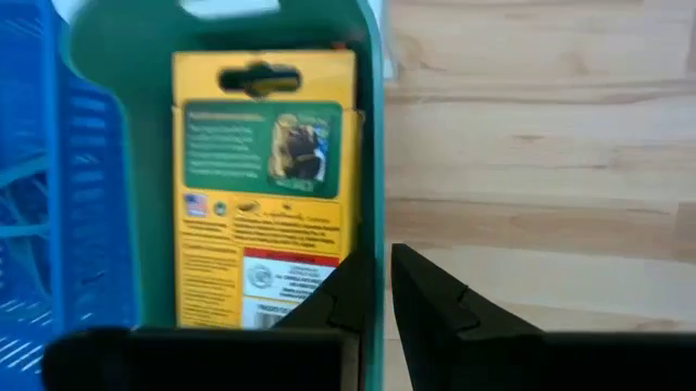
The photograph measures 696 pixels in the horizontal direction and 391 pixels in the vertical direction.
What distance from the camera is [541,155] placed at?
264mm

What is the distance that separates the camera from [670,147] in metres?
0.25

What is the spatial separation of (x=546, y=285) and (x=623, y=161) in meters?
0.11

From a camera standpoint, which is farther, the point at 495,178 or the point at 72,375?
the point at 495,178

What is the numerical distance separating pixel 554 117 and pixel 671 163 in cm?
8.4

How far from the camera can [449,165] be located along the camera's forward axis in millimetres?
279

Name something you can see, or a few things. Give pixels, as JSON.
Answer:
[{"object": "yellow-and-green crayon box", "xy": [268, 186]}]

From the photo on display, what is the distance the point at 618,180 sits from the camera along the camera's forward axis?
25.5cm

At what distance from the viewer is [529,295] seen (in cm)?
27.6

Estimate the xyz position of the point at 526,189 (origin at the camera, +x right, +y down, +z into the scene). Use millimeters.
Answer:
(136, -6, 269)

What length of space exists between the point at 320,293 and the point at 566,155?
256 millimetres

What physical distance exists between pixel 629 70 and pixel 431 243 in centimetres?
18.7

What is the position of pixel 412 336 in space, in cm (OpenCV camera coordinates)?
(1.5, 3.3, 8.3)

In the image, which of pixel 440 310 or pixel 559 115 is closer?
pixel 440 310

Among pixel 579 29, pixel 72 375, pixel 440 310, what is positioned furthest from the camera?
pixel 579 29

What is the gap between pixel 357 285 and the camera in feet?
0.25

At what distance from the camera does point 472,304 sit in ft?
0.22

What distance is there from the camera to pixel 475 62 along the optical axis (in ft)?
0.88
